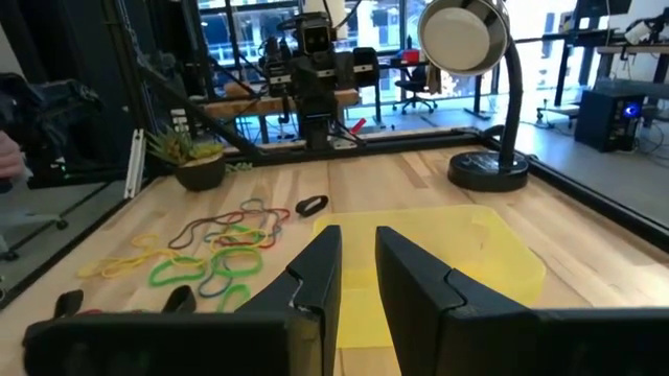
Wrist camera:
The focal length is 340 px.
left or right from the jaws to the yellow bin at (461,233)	Right.
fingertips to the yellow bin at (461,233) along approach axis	230 mm.
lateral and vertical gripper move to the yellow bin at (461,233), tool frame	Right: 128 mm and down: 120 mm.
